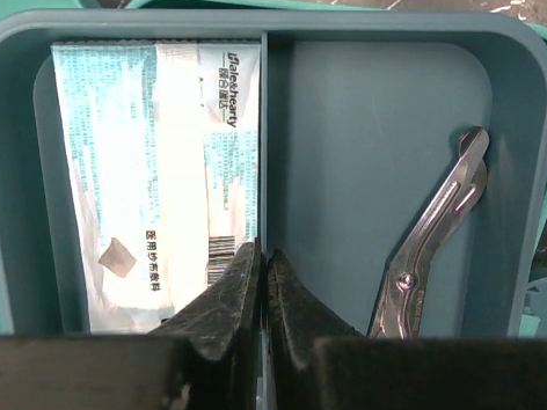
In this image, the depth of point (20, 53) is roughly 5 in.
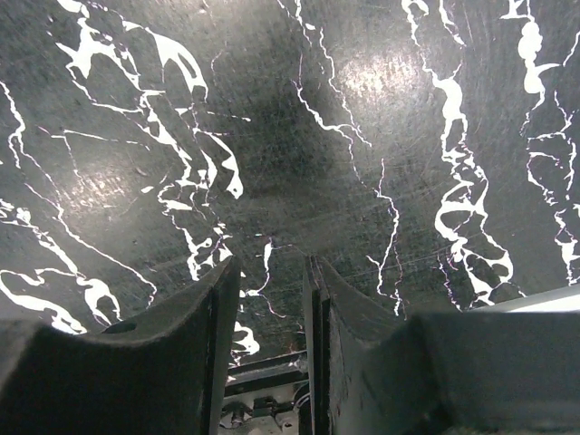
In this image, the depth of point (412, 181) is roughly 7 in.
